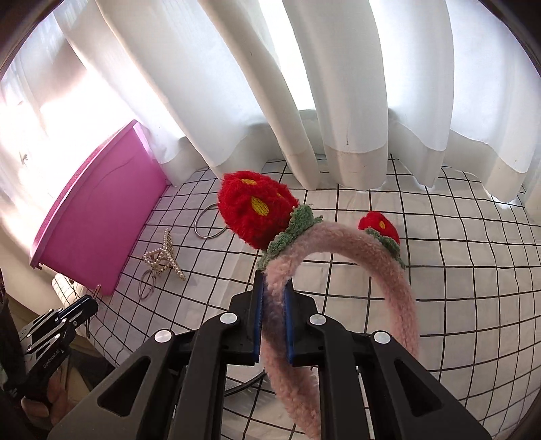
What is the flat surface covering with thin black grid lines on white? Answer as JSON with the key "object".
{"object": "tablecloth"}
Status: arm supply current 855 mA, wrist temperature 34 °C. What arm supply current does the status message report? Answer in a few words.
855 mA
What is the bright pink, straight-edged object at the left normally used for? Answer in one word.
storage
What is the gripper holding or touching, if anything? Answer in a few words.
a fuzzy pink headband
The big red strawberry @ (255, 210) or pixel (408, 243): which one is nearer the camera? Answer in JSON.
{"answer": "big red strawberry @ (255, 210)"}
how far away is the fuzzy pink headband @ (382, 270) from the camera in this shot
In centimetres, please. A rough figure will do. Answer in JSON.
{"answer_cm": 12}
